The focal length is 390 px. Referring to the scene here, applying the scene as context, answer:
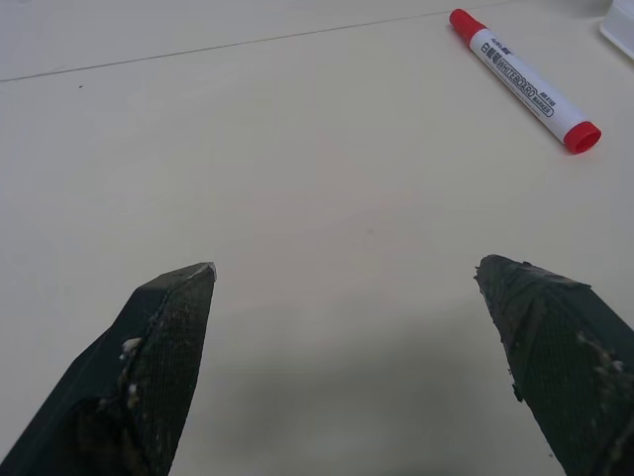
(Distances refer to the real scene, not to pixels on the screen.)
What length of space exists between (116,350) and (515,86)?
9.02 inches

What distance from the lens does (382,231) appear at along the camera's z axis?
0.165 meters

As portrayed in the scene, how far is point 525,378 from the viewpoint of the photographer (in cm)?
8.0

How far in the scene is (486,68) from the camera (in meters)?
0.236

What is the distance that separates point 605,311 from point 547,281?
11 mm

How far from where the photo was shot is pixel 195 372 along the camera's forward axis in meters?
0.085

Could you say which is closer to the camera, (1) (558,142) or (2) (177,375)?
(2) (177,375)

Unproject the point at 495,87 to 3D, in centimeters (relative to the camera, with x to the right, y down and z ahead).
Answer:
(10.4, -8.9, 22.5)

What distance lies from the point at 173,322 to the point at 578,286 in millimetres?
77

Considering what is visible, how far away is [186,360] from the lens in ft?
0.262

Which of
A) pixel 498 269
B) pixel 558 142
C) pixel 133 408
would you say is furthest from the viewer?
pixel 558 142

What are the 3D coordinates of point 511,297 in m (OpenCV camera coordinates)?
(0.043, 0.013, 0.085)

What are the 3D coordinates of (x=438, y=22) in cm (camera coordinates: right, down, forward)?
(8.5, -15.3, 27.2)

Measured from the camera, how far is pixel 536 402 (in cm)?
7.6

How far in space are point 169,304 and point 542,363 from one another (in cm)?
7.1

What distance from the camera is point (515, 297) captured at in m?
0.084

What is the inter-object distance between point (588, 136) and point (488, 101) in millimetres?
57

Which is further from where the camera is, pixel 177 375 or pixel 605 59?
pixel 605 59

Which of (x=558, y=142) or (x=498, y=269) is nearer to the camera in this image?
(x=498, y=269)

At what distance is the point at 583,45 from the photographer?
0.788 feet

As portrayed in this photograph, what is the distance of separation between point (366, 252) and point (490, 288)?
0.065 metres

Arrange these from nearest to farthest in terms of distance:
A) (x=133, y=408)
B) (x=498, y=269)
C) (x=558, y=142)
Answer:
(x=133, y=408) < (x=498, y=269) < (x=558, y=142)

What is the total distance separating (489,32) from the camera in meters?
0.234
